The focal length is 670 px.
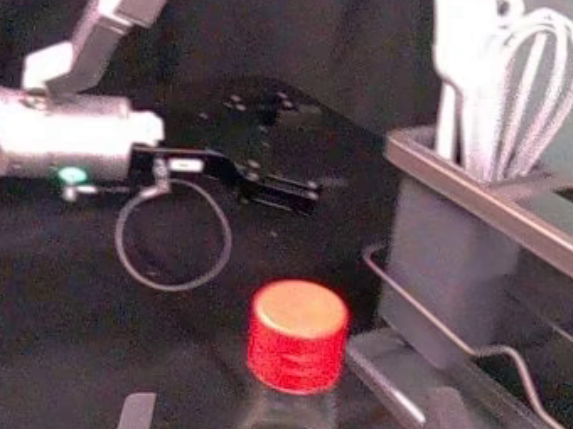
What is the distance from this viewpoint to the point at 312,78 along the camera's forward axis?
0.98 metres

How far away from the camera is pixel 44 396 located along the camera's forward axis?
39.9cm

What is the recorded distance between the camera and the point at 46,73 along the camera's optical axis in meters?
0.38

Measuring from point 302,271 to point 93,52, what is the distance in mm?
249

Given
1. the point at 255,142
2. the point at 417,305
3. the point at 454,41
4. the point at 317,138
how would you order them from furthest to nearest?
the point at 317,138, the point at 255,142, the point at 417,305, the point at 454,41

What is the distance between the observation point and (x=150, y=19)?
1.147 feet

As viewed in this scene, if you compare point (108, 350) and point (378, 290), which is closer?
point (108, 350)

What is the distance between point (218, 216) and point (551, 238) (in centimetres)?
34.9

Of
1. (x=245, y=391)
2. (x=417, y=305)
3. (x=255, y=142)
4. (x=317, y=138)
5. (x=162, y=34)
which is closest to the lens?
(x=417, y=305)

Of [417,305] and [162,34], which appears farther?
[162,34]

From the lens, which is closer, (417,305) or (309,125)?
(417,305)

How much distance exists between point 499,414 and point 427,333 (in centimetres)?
6.5

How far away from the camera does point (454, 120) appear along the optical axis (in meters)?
0.37

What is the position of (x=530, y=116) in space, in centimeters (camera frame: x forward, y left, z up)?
(96.8, -34.9, 14.2)

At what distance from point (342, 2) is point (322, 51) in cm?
7.5

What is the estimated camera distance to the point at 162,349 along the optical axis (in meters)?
0.44

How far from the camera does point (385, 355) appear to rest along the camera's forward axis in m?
0.45

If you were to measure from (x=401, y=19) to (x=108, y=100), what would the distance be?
64.3cm

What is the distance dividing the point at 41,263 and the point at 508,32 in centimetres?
37.1

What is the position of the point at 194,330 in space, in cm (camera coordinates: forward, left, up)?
(46.1, 6.4, -8.0)

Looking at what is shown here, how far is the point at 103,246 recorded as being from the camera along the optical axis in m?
0.53

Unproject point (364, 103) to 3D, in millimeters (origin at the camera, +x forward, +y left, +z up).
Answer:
(1036, -121, 174)

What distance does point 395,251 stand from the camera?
15.67 inches
